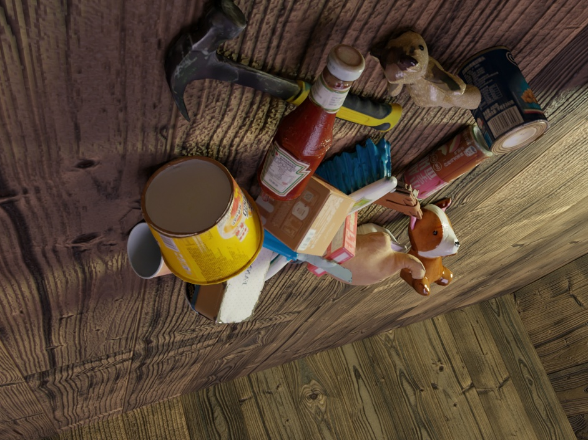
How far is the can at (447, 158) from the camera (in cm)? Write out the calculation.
Opposite edges: (410, 186), (483, 137)
Physical size: about 14.0 cm
Apparent size = sqrt((483 - 410)^2 + (186 - 137)^2) = 88 px
Focal length: about 570 px
Depth = focal length * physical size / apparent size = 570 * 14.0 / 88 = 90.7 cm
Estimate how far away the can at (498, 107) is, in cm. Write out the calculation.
Opposite edges: (477, 52), (524, 146)
Physical size: about 12.8 cm
Apparent size = sqrt((524 - 477)^2 + (146 - 52)^2) = 105 px
Depth = focal length * physical size / apparent size = 570 * 12.8 / 105 = 69.5 cm
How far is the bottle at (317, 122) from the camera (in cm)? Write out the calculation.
Opposite edges: (349, 45), (271, 198)
Physical size: about 17.6 cm
Apparent size = sqrt((349 - 271)^2 + (198 - 45)^2) = 172 px
Depth = focal length * physical size / apparent size = 570 * 17.6 / 172 = 58.3 cm
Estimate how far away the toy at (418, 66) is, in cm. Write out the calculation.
Opposite edges: (392, 38), (470, 109)
Physical size: about 11.7 cm
Apparent size = sqrt((470 - 392)^2 + (109 - 38)^2) = 105 px
Depth = focal length * physical size / apparent size = 570 * 11.7 / 105 = 63.5 cm
